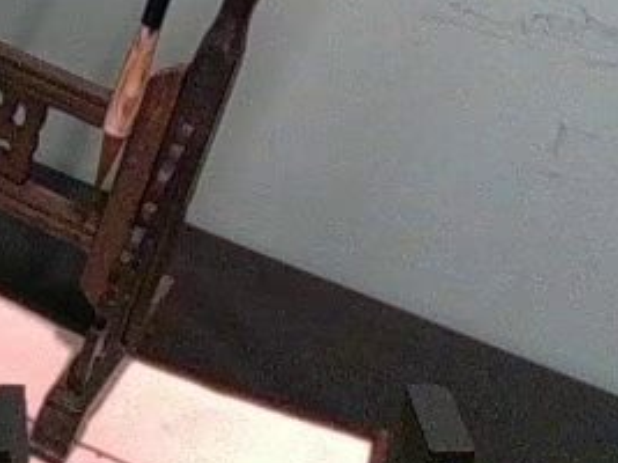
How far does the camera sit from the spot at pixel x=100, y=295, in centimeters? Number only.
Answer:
31.5
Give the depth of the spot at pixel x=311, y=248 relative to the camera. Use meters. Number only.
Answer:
0.456
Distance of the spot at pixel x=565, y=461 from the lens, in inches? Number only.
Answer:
16.1
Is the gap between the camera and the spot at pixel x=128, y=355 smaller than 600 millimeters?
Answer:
Yes.
